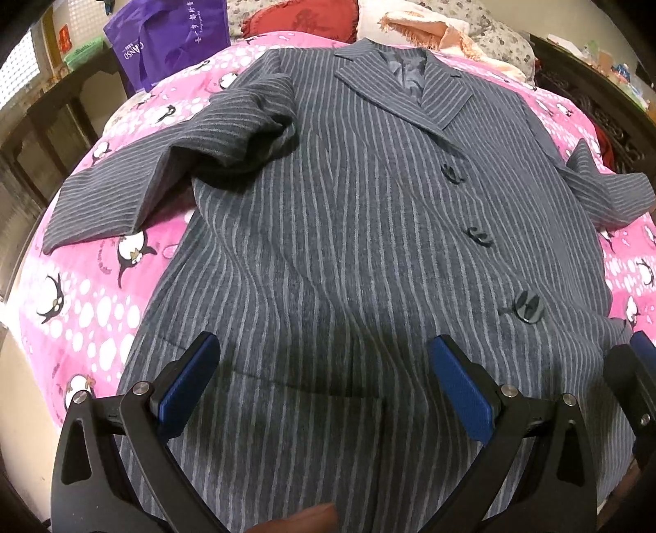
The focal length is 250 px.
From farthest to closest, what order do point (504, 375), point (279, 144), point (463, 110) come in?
point (463, 110) → point (279, 144) → point (504, 375)

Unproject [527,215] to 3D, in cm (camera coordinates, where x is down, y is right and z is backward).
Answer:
(-4.8, 18.7, -17.3)

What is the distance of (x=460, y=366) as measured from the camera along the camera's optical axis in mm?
79

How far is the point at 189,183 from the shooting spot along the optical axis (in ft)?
0.63

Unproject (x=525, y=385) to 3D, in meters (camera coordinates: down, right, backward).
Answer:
(0.064, 0.110, -0.094)

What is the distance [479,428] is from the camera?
58 millimetres

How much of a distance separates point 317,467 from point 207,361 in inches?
2.95

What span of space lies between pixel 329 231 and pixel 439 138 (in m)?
0.16

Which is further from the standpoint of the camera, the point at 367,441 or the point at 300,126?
the point at 300,126

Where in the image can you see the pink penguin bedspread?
[82,312]

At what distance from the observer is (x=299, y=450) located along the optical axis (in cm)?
10.0

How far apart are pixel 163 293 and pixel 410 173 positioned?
0.654 feet

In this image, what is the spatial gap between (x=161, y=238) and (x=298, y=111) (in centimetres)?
18.4

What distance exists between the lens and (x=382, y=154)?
193mm

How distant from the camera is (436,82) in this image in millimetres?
245

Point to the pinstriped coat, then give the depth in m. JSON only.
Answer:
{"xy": [349, 246], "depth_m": 0.153}

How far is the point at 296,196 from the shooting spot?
17.4 centimetres

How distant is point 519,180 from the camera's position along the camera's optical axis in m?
0.19

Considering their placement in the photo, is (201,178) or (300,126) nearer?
(201,178)
